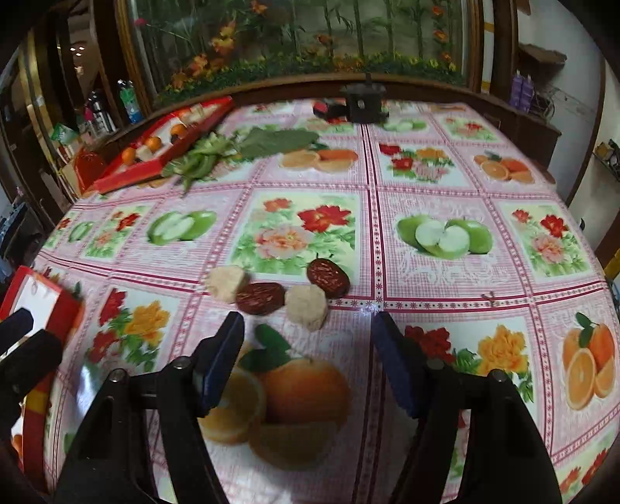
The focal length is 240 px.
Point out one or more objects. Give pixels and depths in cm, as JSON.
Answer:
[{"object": "pale chunks", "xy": [305, 307], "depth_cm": 11.0}, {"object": "dates", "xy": [258, 297], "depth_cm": 11.8}]

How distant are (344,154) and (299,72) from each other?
0.853 metres

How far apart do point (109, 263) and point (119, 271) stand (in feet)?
0.085

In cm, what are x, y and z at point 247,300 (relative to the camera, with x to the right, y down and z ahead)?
(-3.1, 2.3, 11.8)

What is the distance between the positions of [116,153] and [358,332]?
4.559 ft

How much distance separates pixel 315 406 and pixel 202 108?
19.06 inches

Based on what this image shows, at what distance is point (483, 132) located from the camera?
23.7cm

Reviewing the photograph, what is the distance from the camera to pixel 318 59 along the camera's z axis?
0.729m

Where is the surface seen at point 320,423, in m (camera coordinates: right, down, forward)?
(0.006, 0.073, 0.084)

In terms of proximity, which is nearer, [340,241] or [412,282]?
[412,282]

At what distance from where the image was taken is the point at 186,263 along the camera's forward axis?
0.151 metres

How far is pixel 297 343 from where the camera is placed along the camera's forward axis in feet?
0.363

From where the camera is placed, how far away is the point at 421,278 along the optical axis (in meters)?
0.125

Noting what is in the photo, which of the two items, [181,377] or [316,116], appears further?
[316,116]

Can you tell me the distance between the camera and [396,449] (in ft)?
0.234

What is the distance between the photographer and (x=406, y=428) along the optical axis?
7.7cm

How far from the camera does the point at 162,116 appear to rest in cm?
85.9

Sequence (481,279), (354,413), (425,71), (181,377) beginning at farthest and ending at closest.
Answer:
(425,71) > (481,279) > (354,413) > (181,377)
